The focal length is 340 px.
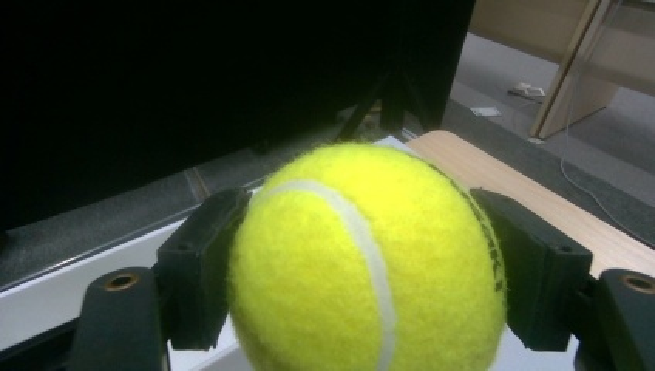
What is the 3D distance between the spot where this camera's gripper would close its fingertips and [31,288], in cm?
18.8

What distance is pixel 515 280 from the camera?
0.252 feet

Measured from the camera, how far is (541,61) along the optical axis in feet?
7.02

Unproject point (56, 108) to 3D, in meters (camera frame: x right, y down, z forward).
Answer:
(-0.717, -0.202, 0.882)

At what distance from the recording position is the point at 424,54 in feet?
4.18

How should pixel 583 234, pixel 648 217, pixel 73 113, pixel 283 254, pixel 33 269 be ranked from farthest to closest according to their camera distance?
1. pixel 648 217
2. pixel 33 269
3. pixel 73 113
4. pixel 583 234
5. pixel 283 254

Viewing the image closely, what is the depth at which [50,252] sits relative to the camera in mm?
1131

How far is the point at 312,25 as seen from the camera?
44.49 inches

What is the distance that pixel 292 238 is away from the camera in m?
0.07

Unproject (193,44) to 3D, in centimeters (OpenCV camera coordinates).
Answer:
(-38.6, -40.9, 96.9)

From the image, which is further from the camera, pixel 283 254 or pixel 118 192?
pixel 118 192

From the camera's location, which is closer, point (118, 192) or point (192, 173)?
point (118, 192)

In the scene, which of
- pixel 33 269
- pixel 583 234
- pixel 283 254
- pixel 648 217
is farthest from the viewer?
pixel 648 217

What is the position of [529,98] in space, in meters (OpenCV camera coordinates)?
(1.111, -0.478, 1.834)

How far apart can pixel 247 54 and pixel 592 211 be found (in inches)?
53.43

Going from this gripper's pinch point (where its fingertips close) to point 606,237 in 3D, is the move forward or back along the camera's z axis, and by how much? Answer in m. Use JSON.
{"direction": "forward", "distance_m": 0.225}

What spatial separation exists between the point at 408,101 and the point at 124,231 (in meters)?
1.22

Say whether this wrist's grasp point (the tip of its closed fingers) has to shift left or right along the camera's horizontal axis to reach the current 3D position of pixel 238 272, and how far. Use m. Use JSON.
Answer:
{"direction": "left", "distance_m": 0.028}

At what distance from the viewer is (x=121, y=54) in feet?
2.91

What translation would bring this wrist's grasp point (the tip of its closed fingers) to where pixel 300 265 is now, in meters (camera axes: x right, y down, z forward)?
(-0.014, 0.009, -0.048)

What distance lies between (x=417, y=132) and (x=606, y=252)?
50.70 inches

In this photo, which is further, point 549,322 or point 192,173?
point 192,173

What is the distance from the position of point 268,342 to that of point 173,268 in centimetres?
2.4

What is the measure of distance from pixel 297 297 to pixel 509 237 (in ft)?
0.17

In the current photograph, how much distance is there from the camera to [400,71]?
1.36 meters

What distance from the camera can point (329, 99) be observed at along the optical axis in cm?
137.9

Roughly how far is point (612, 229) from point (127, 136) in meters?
1.15
